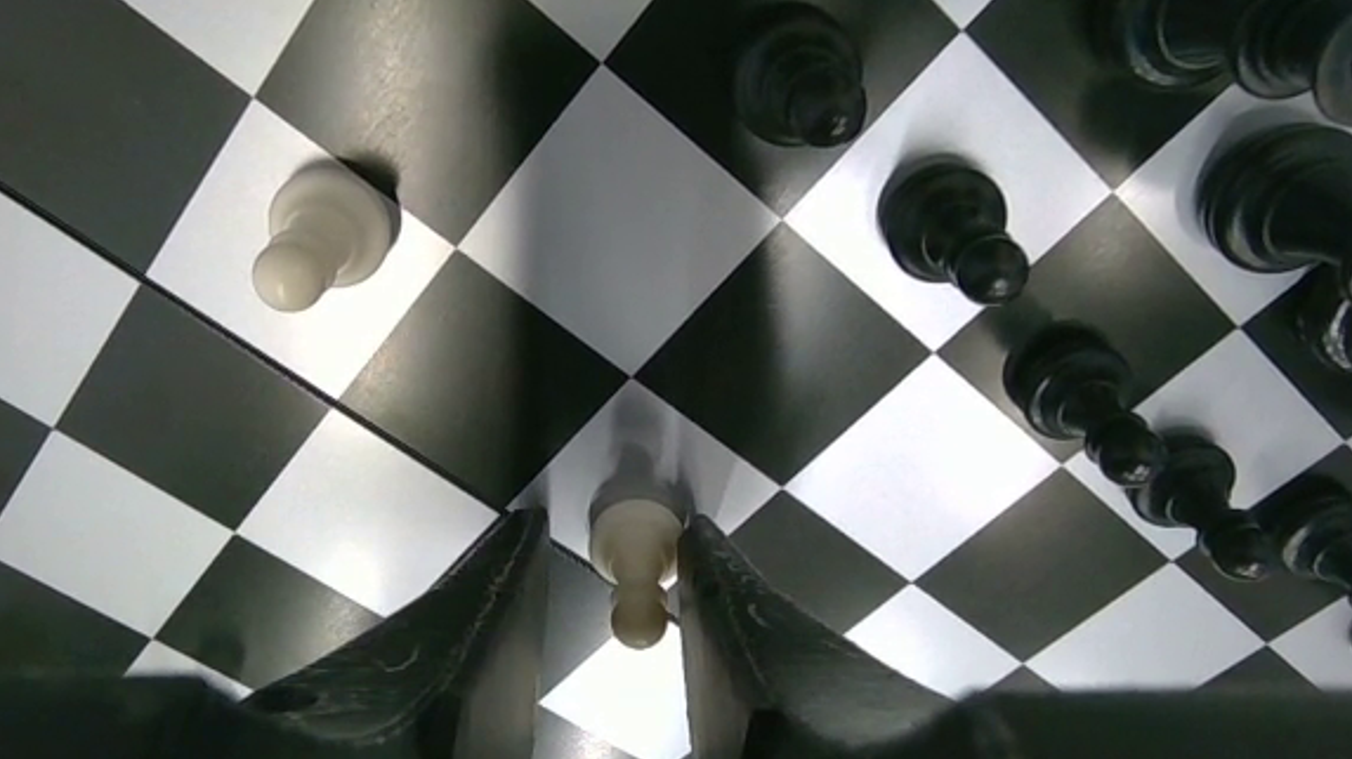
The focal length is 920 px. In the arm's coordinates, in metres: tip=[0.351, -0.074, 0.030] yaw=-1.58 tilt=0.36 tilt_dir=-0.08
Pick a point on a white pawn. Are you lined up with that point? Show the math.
White pawn: at (331, 222)
Where the gripper would land: (609, 533)
Error right in the picture ≈ -0.035 m
Error up in the picture ≈ 0.054 m
Picture right, in the arm's axes = (cos(yaw), sin(yaw)) = (cos(-1.58), sin(-1.58)) = (-0.009, -1.000)
Picture up, in the arm's axes = (-sin(yaw), cos(yaw)) = (1.000, -0.009)
Move = error right × picture right + error up × picture up = -0.035 × (-0.009, -1.000) + 0.054 × (1.000, -0.009) = (0.054, 0.035) m
Target = tip + move = (0.351, -0.074) + (0.054, 0.035) = (0.405, -0.039) m
Length of the move = √(0.054² + 0.035²) = 0.064 m
Lined up (within 0.02 m)? 0.064 ≥ 0.02, so no
